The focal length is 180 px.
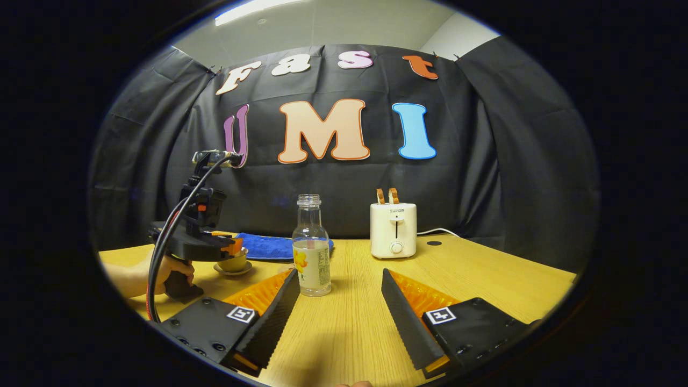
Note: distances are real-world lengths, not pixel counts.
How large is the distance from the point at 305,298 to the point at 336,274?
0.418 ft

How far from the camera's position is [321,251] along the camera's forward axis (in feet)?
0.846

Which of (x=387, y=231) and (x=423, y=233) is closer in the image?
(x=387, y=231)

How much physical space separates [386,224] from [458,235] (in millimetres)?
479

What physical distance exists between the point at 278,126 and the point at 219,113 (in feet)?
1.546

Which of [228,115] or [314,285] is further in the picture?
[228,115]

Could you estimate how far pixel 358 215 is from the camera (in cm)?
68.2

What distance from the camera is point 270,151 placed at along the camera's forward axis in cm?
66.8

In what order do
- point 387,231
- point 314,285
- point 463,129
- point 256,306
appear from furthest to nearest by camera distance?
point 463,129 → point 387,231 → point 314,285 → point 256,306

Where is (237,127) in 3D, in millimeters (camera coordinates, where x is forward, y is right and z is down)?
(629, -518, -384)

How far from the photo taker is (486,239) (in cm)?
56.6

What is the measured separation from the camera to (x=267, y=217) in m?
0.702

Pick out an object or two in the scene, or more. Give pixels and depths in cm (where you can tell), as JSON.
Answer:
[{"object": "black cloth wall", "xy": [484, 177], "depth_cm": 58.4}, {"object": "light wooden table", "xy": [484, 274]}, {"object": "bright strip light", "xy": [257, 6]}, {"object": "pale ceiling", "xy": [333, 24]}]

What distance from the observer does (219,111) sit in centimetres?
65.9

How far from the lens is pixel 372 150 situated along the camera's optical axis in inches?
25.53

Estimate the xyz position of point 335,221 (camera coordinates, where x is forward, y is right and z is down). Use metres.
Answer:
(0.695, -0.040, 0.113)

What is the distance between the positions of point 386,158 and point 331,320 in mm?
626

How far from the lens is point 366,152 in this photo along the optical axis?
2.124 ft
